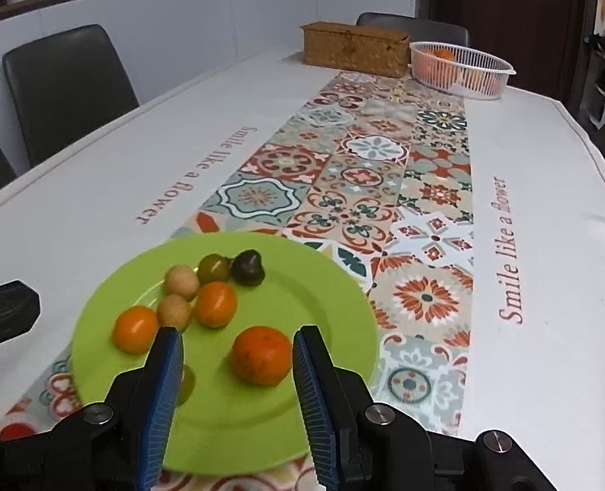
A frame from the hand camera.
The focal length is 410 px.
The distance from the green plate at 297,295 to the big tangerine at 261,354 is 3 inches.
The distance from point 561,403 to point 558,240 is 9 inches.
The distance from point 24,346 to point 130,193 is 9 inches.
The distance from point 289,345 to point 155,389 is 7 inches.
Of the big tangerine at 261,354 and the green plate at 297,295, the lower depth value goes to the big tangerine.
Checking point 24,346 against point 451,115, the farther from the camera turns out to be point 451,115.
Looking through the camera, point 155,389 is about 3 inches away.
